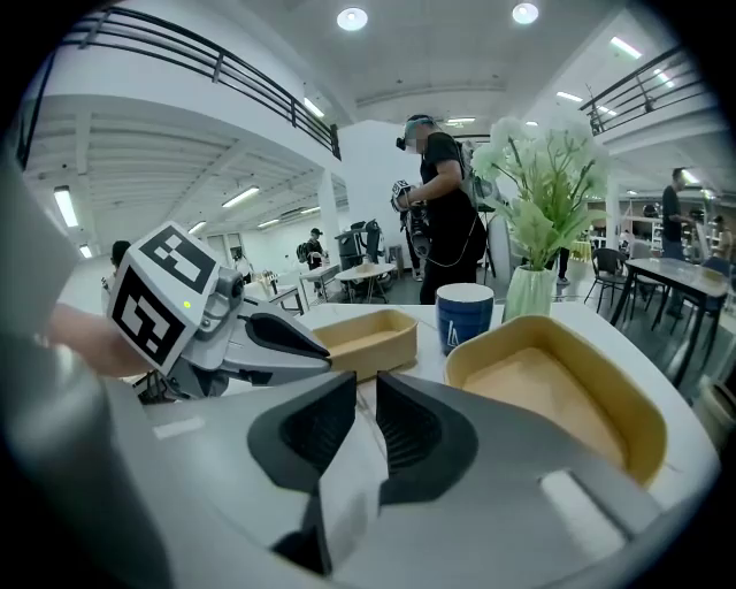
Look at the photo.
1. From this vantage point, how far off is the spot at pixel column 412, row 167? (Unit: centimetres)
The depth is 301.3 cm.
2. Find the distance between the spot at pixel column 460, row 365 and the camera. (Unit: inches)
I'd estimate 6.2 in.
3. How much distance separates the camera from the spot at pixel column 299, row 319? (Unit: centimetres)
Roughly 44.8 cm.
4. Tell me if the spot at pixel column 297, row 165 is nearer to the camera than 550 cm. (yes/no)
yes
